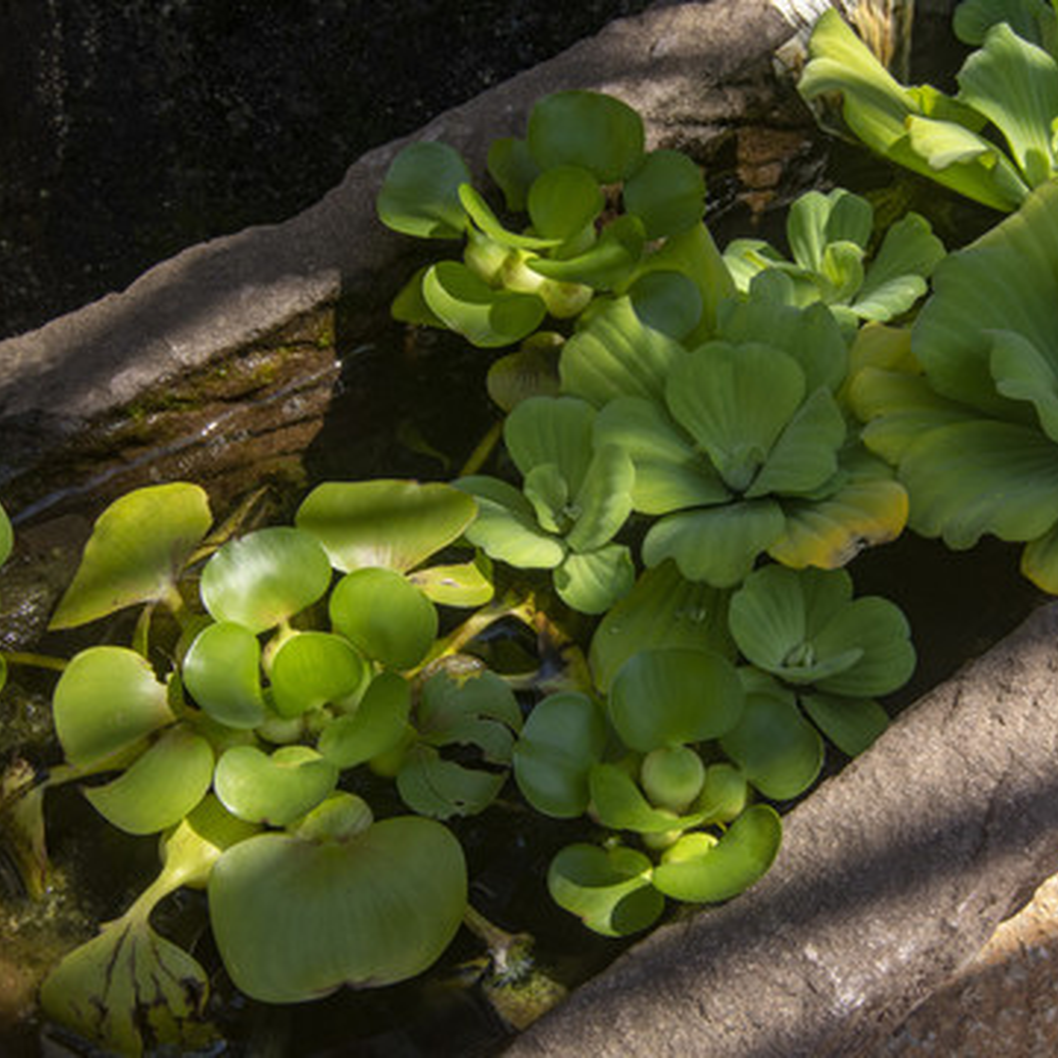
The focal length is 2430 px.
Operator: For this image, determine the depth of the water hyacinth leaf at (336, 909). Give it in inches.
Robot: I'd estimate 34.2 inches.
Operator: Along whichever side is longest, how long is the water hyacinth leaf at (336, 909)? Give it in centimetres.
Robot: It's about 9.1 centimetres long.
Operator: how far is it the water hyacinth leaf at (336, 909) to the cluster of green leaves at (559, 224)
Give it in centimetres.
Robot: Somewhere around 31.3 centimetres.
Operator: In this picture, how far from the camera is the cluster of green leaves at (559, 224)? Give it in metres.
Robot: Somewhere near 1.019 metres.
